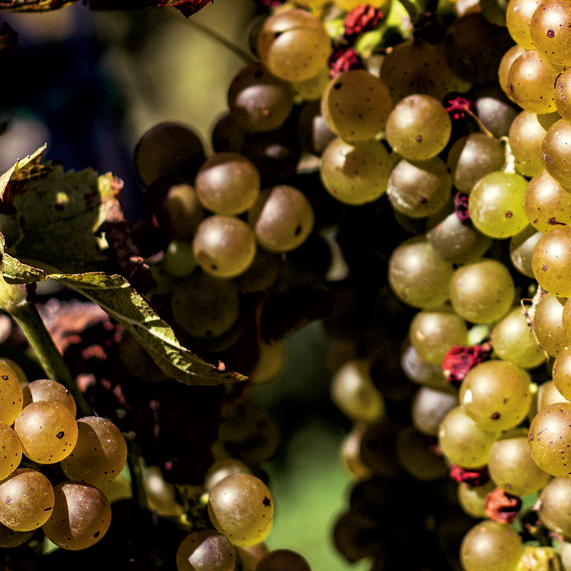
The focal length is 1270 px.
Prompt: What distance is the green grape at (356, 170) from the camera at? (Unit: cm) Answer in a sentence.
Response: The distance from the camera to the green grape at (356, 170) is 27.8 centimeters.

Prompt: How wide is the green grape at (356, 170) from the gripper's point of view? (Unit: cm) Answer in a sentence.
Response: The green grape at (356, 170) measures 1.3 centimeters across.

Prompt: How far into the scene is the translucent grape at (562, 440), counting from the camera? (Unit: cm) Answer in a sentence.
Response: Looking through the camera, the translucent grape at (562, 440) is about 24.1 centimeters away.

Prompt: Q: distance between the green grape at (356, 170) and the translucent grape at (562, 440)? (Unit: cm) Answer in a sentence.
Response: The Euclidean distance from the green grape at (356, 170) to the translucent grape at (562, 440) measures 7.7 centimeters.

